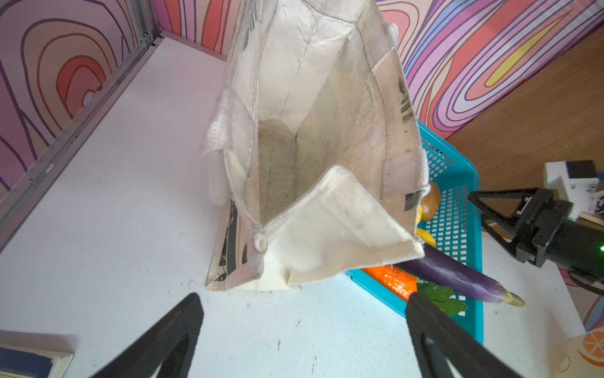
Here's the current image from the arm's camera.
(1) Which way along the image's horizontal axis does the tote at x=334, y=76 need to go to meet the teal basket at x=454, y=226? Select left or right.
A: left
B: right
Solution: B: right
(2) Using the teal basket at x=454, y=226 as the origin, is the tote at x=334, y=76 up or down along the image's vertical axis?
A: down
B: up
Solution: B: up
